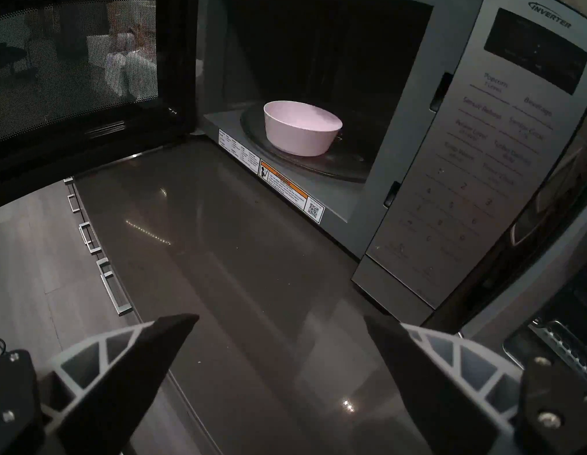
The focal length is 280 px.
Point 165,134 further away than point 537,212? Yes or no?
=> yes
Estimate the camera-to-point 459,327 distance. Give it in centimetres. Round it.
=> approximately 25 cm
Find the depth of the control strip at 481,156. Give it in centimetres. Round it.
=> approximately 18 cm
